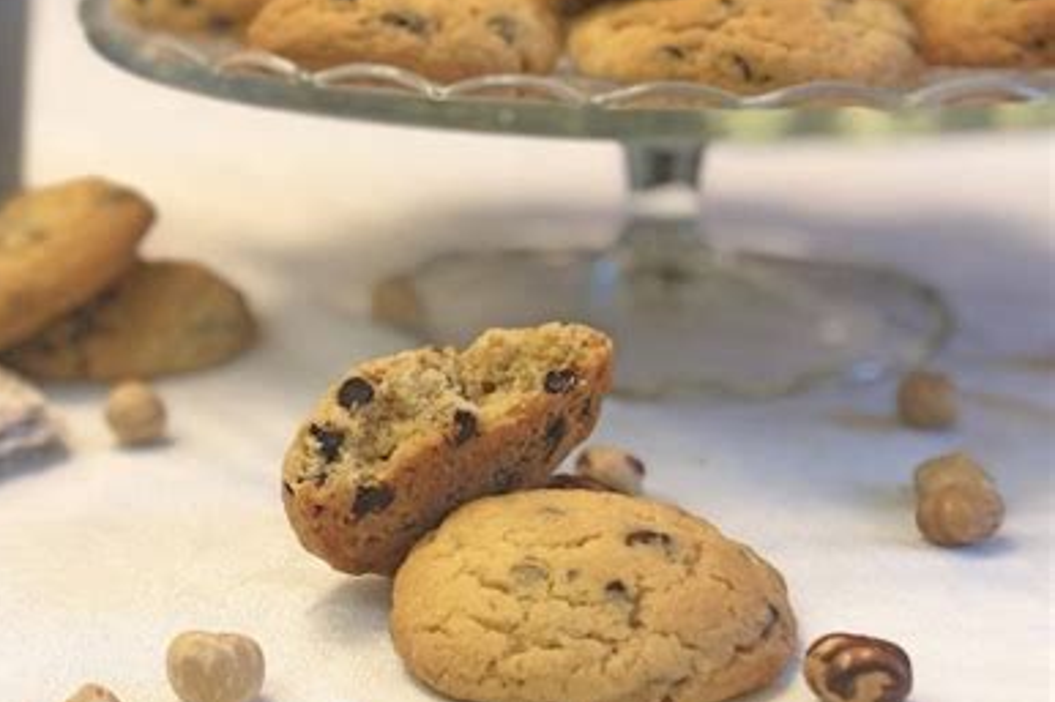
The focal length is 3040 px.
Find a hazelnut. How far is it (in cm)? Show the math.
Pixel: (859, 673)
Edge pixels: (804, 662), (908, 686)
Span in the image = √((908 − 804)² + (686 − 662)²) = 107 px
Real span ≈ 1.6 cm
Depth = focal length × real span ÷ span in the image = 3040 × 1.6 ÷ 107 = 45.5 cm
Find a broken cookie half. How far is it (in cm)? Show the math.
Pixel: (438, 438)
Edge pixels: (288, 514), (610, 348)
Span in the image = √((610 − 288)² + (514 − 348)²) = 362 px
Real span ≈ 5.6 cm
Depth = focal length × real span ÷ span in the image = 3040 × 5.6 ÷ 362 = 47.0 cm
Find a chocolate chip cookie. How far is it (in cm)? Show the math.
Pixel: (588, 607)
Edge pixels: (394, 596), (793, 621)
Span in the image = √((793 − 394)² + (621 − 596)²) = 400 px
Real span ≈ 6.0 cm
Depth = focal length × real span ÷ span in the image = 3040 × 6.0 ÷ 400 = 45.6 cm
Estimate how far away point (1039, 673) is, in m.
0.473
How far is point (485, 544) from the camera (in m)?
0.463
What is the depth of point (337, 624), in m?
0.484
